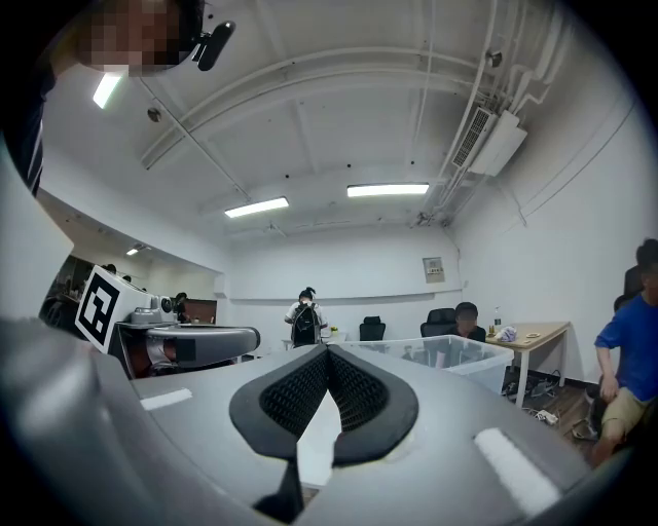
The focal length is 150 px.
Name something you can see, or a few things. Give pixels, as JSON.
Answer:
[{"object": "basket", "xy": [468, 353]}]

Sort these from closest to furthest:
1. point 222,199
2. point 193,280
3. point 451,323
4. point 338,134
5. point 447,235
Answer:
1. point 451,323
2. point 338,134
3. point 222,199
4. point 447,235
5. point 193,280

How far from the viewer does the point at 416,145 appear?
1798mm

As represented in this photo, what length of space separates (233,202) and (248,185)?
61.0 centimetres

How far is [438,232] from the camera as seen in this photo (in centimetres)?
312.7

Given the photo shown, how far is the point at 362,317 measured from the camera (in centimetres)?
303.3

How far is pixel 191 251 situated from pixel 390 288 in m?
4.230

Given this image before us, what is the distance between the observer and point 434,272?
9.617 feet

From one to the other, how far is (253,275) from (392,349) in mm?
3654

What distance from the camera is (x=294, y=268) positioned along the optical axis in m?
3.473

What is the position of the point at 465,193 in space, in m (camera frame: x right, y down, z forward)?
(2.621, -1.401, 2.296)

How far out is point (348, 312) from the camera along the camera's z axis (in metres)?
3.105

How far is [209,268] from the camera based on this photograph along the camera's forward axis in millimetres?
3082

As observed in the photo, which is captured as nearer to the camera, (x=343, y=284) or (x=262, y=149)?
(x=262, y=149)

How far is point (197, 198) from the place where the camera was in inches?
100.19

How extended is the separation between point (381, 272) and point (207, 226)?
411.2 cm

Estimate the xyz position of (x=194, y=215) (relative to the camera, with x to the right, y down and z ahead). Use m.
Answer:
(-2.982, -1.114, 2.702)

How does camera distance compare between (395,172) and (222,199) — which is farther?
(222,199)
